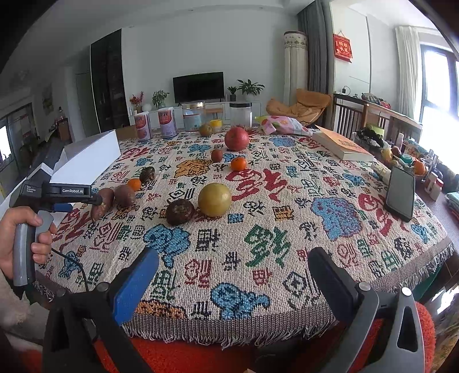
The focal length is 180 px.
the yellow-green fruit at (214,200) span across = 4.8 cm.
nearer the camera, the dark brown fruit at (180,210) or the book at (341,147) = The dark brown fruit.
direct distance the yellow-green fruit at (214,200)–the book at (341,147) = 42.9 cm.
